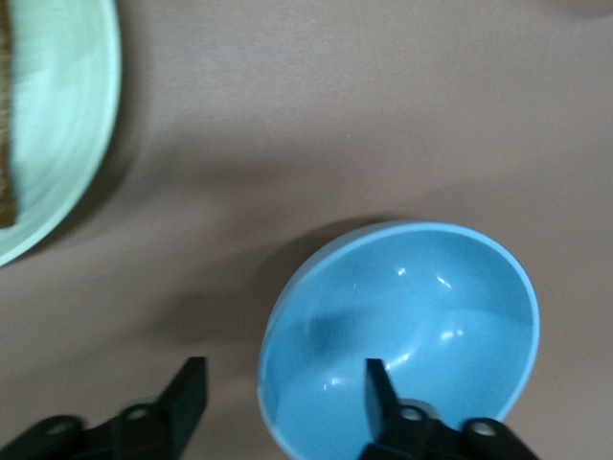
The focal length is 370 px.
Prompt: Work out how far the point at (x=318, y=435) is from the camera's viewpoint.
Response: 19.7cm

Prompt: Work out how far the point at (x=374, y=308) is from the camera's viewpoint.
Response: 21.4cm

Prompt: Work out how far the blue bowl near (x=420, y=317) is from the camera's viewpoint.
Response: 21.8cm

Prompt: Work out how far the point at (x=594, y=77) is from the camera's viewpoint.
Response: 21.0cm

